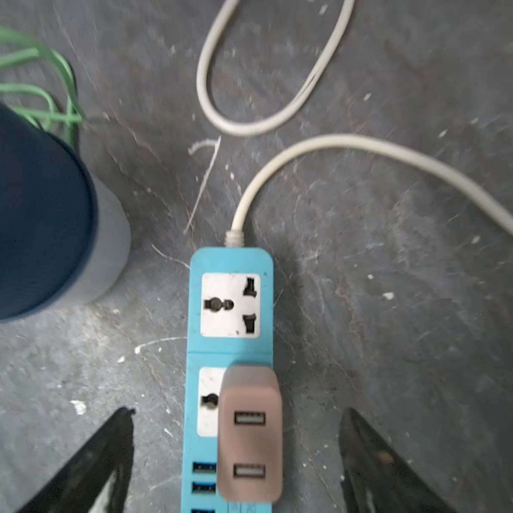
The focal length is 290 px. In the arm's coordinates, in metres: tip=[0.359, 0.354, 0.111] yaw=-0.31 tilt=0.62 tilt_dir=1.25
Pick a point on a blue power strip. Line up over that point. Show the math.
Blue power strip: at (213, 353)
Where the gripper would land: (241, 404)
Error right in the picture ~ -0.015 m
Error up in the picture ~ 0.011 m
Picture right, in the arm's axes = (cos(yaw), sin(yaw)) = (cos(-0.31), sin(-0.31)) = (0.952, -0.305)
Picture up, in the arm's axes = (-sin(yaw), cos(yaw)) = (0.305, 0.952)
Move = error right * picture right + error up * picture up = -0.015 * (0.952, -0.305) + 0.011 * (0.305, 0.952) = (-0.011, 0.015) m
Goal = tip + move = (0.359, 0.354) + (-0.011, 0.015) = (0.348, 0.369) m
Distance to move = sqrt((-0.011)**2 + 0.015**2) = 0.019 m
Already lined up (within 0.02 m)? 0.019 < 0.02, so yes
